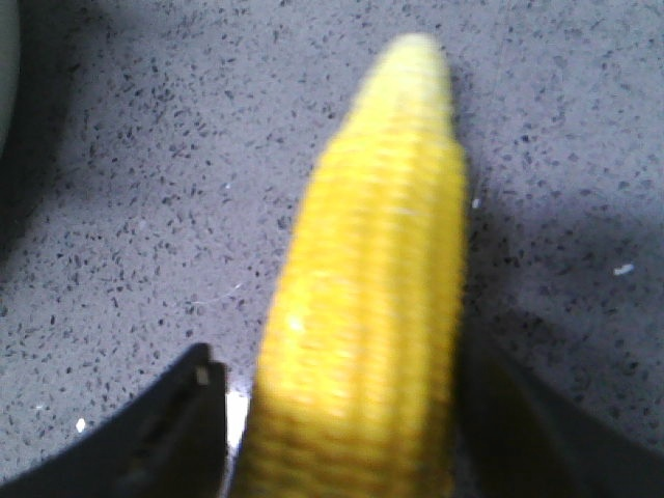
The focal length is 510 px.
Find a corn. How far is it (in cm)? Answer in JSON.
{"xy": [349, 419], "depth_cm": 10.0}
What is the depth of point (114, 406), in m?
0.164
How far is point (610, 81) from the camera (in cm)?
15.6
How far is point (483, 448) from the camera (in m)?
0.098
